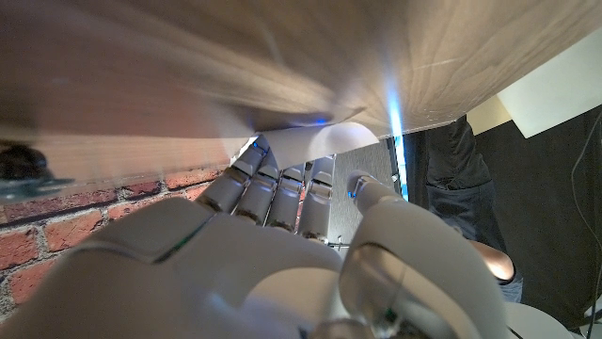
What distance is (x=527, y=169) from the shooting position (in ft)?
4.808

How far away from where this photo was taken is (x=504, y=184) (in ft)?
5.073

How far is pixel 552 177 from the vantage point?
4.573 feet

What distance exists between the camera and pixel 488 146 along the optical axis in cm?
158.2

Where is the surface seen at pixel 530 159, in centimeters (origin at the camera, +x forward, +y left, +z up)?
(144.9, -156.1, 11.0)

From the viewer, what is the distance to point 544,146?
1.402 m

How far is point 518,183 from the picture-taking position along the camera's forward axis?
4.915 ft

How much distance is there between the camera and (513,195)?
1522mm

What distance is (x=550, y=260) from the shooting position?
56.83 inches

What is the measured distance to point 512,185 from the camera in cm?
152.2
